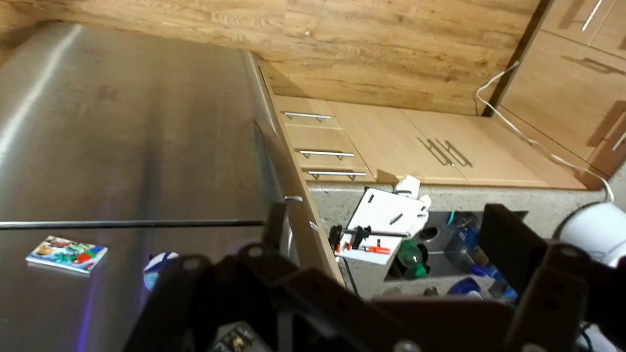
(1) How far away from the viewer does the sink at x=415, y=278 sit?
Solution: 138.4 cm.
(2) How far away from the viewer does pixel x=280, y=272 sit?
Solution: 10.1 cm.
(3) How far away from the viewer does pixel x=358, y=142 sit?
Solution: 136.5 cm.
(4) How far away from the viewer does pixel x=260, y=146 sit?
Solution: 83.2 cm.
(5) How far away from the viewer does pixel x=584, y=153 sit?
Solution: 149.9 cm.
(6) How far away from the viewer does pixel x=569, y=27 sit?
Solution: 155.3 cm.
